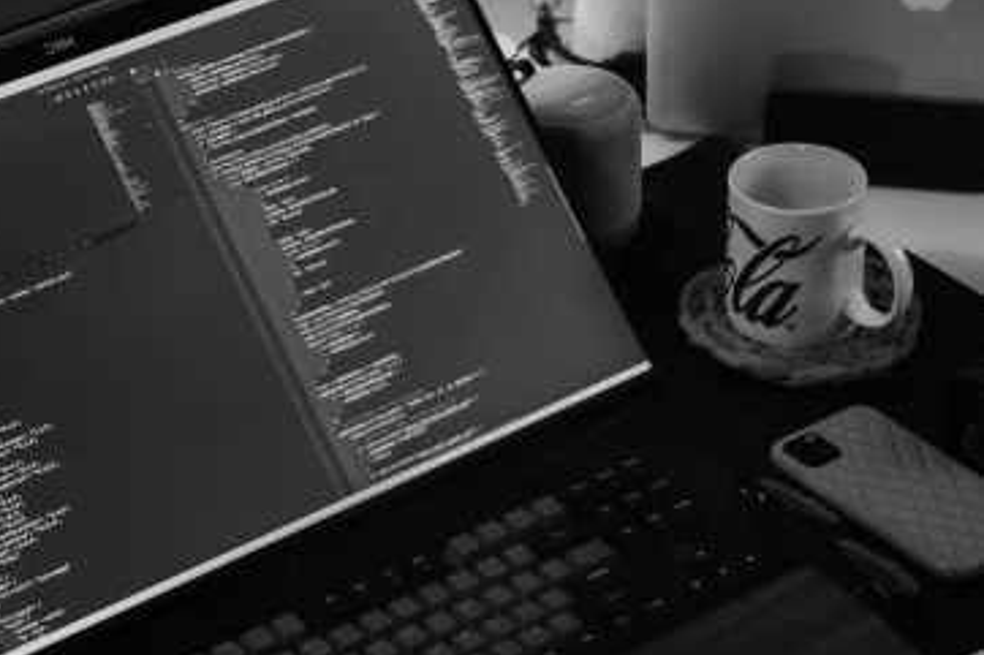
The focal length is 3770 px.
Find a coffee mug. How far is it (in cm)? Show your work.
Location: (803, 248)
Edges: (781, 142), (822, 346)
Span in pixels = √((822 − 781)² + (346 − 142)²) = 208 px
True span ≈ 10.1 cm
Depth = focal length × true span ÷ span in pixels = 3770 × 10.1 ÷ 208 = 183.1 cm
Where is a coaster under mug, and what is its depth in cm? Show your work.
Location: (797, 360)
Edges: (680, 324), (914, 343)
Span in pixels = √((914 − 680)² + (343 − 324)²) = 235 px
True span ≈ 11.4 cm
Depth = focal length × true span ÷ span in pixels = 3770 × 11.4 ÷ 235 = 182.9 cm
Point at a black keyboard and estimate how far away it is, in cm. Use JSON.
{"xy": [441, 637], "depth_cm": 165.3}
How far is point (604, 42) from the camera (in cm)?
210.1
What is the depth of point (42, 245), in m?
1.719
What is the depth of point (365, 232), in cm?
178.1
